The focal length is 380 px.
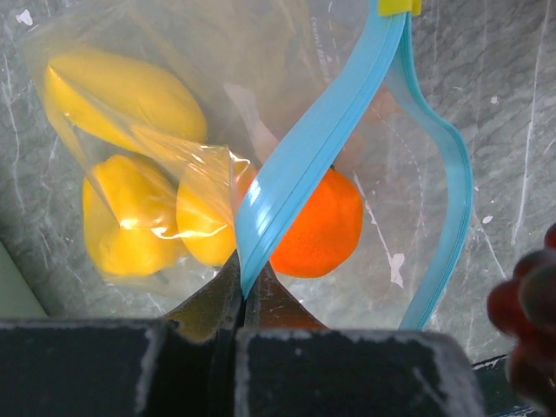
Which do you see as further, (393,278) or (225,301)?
(393,278)

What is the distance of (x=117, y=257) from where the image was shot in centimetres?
26.8

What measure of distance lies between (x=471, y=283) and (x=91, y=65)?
1.165 feet

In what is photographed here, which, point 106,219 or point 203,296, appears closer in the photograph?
point 203,296

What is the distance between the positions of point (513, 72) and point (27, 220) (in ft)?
1.369

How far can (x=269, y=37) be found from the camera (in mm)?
278

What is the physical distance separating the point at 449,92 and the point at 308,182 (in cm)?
24.1

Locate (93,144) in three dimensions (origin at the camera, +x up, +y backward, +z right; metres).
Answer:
(0.051, -0.296, -0.148)

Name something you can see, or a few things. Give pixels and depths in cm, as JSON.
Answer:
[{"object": "zipper", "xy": [317, 138], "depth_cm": 9.7}, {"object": "orange ball", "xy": [321, 229], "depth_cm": 19.8}, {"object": "zip-top bag", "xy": [160, 138], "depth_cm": 27.0}]

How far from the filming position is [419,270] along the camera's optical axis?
0.327 m

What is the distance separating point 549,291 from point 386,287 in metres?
0.230

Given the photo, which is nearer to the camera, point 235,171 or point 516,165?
point 235,171

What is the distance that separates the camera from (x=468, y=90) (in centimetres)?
28.3

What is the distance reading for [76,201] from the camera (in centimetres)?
32.2

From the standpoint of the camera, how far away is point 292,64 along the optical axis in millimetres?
283

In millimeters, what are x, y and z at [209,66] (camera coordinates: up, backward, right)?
(109, -286, -52)

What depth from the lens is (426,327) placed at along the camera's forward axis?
343mm

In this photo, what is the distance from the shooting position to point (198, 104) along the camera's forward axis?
29.3 cm
